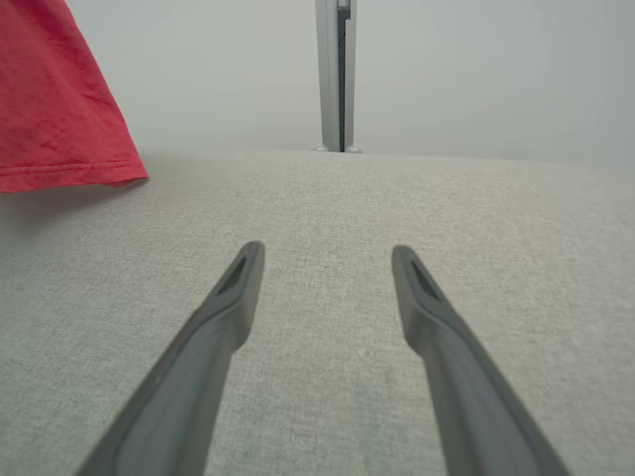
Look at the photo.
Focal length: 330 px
**The garment at (38, 119) and the grey metal post at (331, 72): which is further from the camera? Reply in plain English.**
Between the grey metal post at (331, 72) and the garment at (38, 119), the one that lies farther from the camera is the grey metal post.

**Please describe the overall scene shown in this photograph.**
Two grey gripper fingers extend over a pale, finely textured surface that is largely empty. A piece of red fabric with a stitched hem appears at the upper left. A grey metal post stands upright at the far edge, in front of a plain, light background.

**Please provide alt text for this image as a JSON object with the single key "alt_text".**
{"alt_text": "Gripper fingers above a pale textured surface, with red fabric at the upper left and a metal post at the far edge"}

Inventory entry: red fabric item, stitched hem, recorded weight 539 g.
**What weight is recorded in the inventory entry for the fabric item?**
539 g

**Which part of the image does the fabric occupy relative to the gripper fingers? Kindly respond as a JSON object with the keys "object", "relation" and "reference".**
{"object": "red fabric", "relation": "above and to the left of", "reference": "gripper fingers"}

